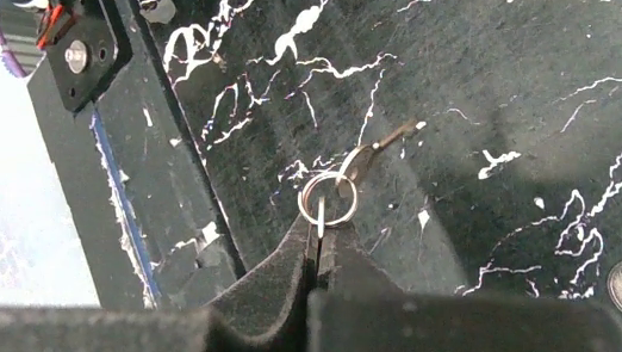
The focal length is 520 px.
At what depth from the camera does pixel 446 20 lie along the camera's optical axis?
0.591 feet

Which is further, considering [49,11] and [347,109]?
[49,11]

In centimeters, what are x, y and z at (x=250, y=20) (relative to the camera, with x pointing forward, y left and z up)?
(24.0, 2.8, 7.2)

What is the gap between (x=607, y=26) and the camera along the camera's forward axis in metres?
0.148

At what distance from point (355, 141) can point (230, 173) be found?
2.94 inches

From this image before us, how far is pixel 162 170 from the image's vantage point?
0.954 ft

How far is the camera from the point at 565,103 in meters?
0.157

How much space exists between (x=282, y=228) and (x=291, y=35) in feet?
0.281

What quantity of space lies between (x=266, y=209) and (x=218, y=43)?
8.5 cm

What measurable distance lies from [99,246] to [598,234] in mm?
284

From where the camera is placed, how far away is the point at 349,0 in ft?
0.674

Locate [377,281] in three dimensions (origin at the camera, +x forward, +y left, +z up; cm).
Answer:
(9.1, -1.2, -1.8)

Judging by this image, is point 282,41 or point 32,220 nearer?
point 282,41

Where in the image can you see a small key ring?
(328,198)

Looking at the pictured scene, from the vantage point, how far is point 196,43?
0.869 ft

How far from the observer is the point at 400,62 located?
19.3cm

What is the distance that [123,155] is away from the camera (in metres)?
0.314

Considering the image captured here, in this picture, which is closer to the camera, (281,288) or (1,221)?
(281,288)
